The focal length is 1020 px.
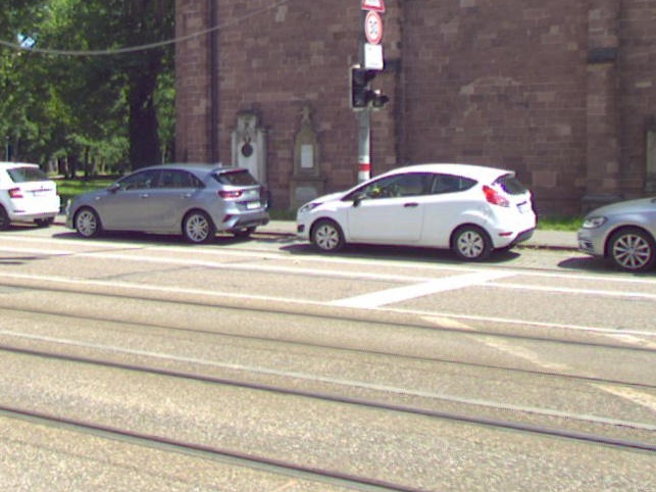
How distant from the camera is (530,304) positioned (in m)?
12.0

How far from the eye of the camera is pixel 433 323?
10.2m

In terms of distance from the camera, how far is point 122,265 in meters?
15.9

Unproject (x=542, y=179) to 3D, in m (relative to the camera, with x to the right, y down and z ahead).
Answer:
(4.51, -1.45, 23.09)

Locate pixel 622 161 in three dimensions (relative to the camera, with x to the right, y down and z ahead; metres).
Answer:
(6.01, -1.75, 22.58)

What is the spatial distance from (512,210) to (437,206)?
3.69 feet

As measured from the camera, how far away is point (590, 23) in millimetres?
22082

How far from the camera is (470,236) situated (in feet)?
54.4

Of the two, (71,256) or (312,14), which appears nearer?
(71,256)

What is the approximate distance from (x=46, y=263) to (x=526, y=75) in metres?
11.9

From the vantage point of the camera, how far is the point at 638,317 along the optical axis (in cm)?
1094

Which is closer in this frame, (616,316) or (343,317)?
(343,317)

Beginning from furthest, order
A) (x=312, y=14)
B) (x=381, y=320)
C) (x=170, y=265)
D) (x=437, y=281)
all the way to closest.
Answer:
(x=312, y=14), (x=170, y=265), (x=437, y=281), (x=381, y=320)

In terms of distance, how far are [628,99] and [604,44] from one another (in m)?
1.26

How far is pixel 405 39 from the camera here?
939 inches

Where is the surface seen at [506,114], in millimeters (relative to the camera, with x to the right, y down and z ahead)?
(3819, -2823, 23235)

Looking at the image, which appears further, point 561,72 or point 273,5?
point 273,5

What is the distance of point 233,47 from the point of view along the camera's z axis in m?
25.4

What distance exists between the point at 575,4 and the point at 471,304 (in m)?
12.6

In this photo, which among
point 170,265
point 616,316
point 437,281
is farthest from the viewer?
point 170,265

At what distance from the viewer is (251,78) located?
2524cm

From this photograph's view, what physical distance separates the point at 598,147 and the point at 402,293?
33.9 ft

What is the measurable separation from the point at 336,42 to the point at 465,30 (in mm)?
3039
